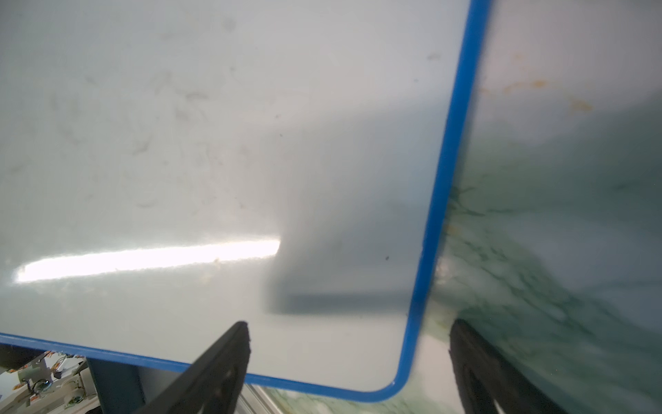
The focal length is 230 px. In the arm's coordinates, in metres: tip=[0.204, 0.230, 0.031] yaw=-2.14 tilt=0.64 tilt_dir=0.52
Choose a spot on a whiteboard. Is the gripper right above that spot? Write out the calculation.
Whiteboard: at (224, 183)
Spot straight below the gripper: (365, 308)
Gap right in the image ≈ -0.054 m
Gap up in the image ≈ 0.057 m
Image right, in the arm's axes = (cos(yaw), sin(yaw)) = (cos(-2.14), sin(-2.14)) = (-0.539, -0.842)
Image up, in the arm's axes = (-sin(yaw), cos(yaw)) = (0.842, -0.539)
Move = gap right × image right + gap up × image up = -0.054 × (-0.539, -0.842) + 0.057 × (0.842, -0.539) = (0.077, 0.015) m
New position = tip + move = (0.204, 0.230) + (0.077, 0.015) = (0.281, 0.245) m
Length of the move = √(0.077² + 0.015²) = 0.078 m
Lined up (within 0.02 m)? 0.078 ≥ 0.02, so no
